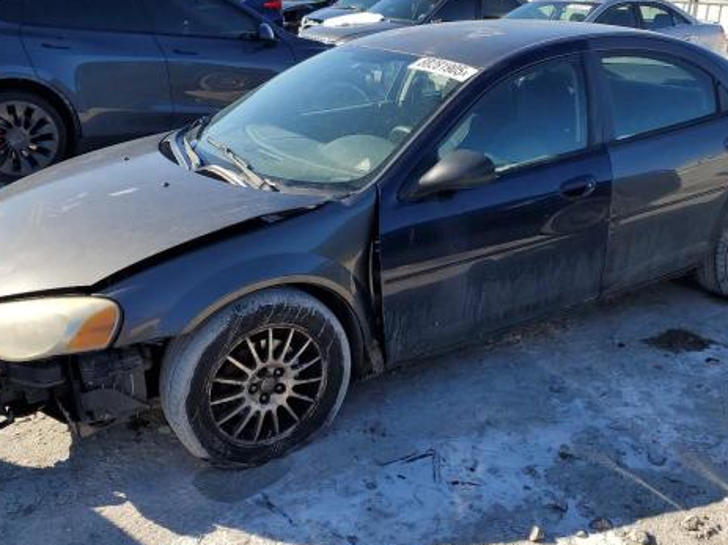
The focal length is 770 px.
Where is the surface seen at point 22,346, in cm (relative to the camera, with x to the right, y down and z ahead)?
(-111, 24, 255)

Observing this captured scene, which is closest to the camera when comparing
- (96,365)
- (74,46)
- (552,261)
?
(96,365)

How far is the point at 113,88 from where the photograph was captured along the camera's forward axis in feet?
20.7

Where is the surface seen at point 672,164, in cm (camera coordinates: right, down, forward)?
(153, -54, 379)

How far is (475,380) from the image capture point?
359 centimetres

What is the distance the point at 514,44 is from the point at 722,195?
1.47 metres

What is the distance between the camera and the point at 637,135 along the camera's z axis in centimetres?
371

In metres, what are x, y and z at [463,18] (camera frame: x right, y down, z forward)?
(1.49, -3.83, 11.48)

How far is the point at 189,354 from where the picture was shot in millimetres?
2684

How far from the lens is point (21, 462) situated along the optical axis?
298cm

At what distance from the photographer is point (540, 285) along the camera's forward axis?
3470 millimetres

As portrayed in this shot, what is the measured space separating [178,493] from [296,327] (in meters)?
0.72

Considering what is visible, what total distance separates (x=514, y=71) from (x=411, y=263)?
1.03 metres

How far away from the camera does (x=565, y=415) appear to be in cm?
333

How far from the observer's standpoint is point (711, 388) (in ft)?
11.7

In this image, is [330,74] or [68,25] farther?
[68,25]

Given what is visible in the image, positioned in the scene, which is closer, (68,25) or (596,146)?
(596,146)

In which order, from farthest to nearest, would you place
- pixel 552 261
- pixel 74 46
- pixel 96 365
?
pixel 74 46
pixel 552 261
pixel 96 365

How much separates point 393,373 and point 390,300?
0.70m

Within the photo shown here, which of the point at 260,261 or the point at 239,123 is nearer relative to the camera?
the point at 260,261

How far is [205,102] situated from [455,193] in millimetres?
4188

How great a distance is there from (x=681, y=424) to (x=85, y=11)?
5571 mm

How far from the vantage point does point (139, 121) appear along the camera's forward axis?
21.2 ft
